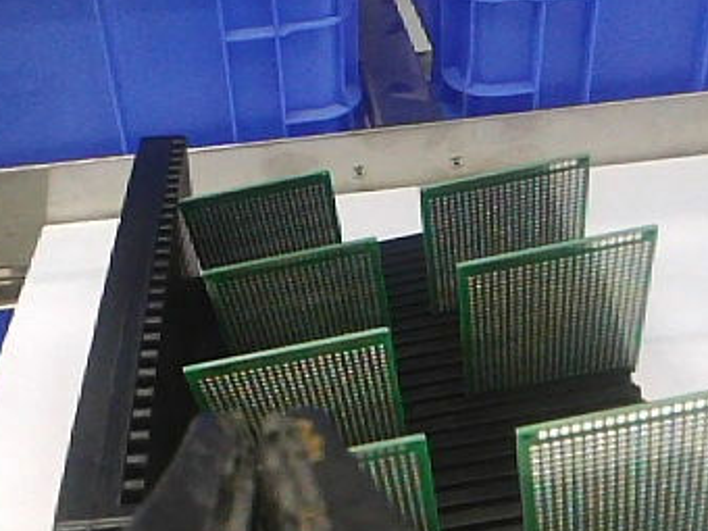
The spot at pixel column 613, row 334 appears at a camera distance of 0.37 m.
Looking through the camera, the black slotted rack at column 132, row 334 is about 0.30 m away.
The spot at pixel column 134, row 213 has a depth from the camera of 0.37 m.
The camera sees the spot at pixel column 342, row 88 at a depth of 0.58 m.
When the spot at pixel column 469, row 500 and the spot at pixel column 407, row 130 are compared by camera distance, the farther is the spot at pixel column 407, row 130.
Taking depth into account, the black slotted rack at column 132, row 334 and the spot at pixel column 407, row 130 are 0.32 m apart.
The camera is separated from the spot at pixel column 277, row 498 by 0.10 m.
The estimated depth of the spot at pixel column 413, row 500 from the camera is 0.27 m.
